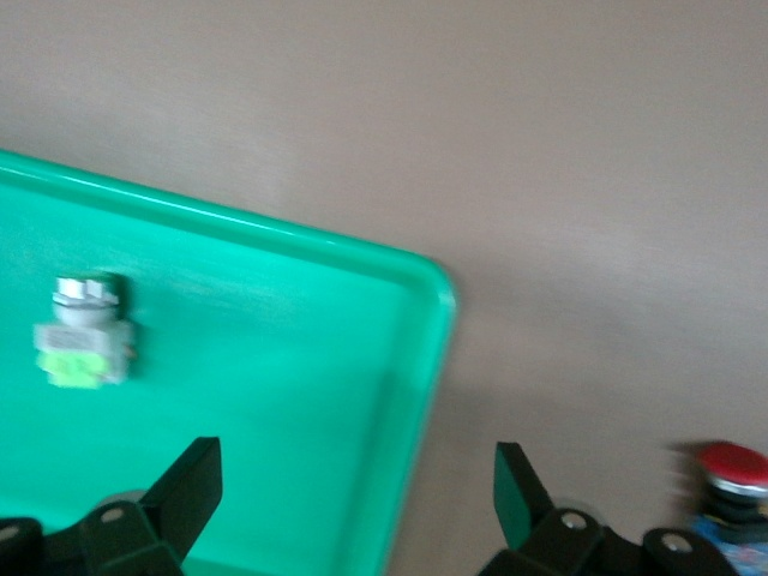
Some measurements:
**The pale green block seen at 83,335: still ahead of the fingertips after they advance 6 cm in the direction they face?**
Yep

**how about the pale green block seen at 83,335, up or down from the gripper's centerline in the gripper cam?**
Up

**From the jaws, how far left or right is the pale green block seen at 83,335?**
15.8 cm to the left

